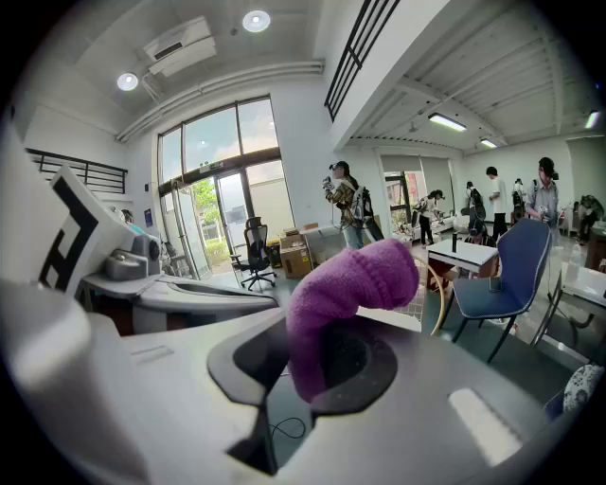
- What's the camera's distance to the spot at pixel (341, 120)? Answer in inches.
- 83 inches
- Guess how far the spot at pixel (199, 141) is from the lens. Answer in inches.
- 107 inches
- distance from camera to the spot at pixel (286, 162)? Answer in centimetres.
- 289 centimetres
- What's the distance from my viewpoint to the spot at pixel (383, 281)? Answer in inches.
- 3 inches
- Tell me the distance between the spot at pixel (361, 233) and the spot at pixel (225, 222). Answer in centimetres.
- 296 centimetres
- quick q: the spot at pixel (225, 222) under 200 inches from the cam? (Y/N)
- Y
